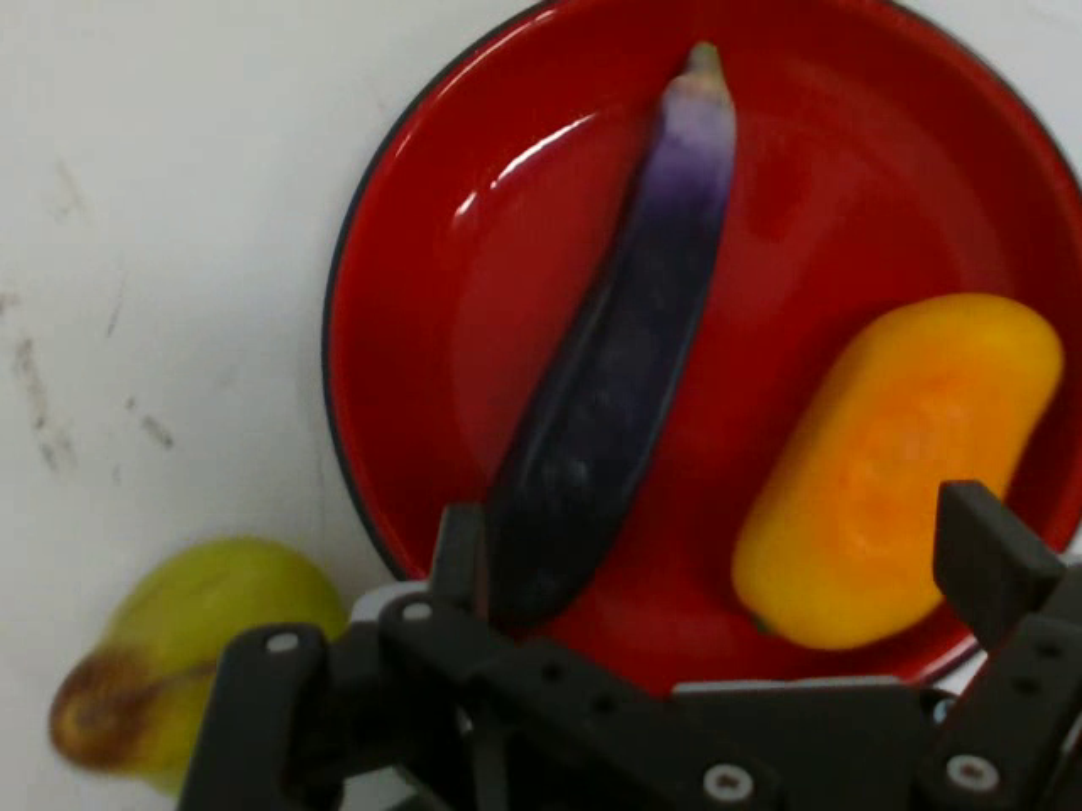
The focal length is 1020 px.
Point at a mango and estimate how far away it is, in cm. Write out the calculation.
Location: (896, 465)
Edge pixels: (794, 642), (996, 296)
Apparent span = sqrt((996 - 794)^2 + (642 - 296)^2) = 401 px
Real span: about 11.5 cm
Distance = focal length * real span / apparent span = 1020 * 11.5 / 401 = 29.3 cm
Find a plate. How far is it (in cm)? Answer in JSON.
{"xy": [421, 338], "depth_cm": 34.3}
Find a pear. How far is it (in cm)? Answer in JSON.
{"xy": [185, 651], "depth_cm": 27.5}
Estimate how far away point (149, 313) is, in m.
0.359
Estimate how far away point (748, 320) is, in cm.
33.8
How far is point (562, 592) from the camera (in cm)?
29.3
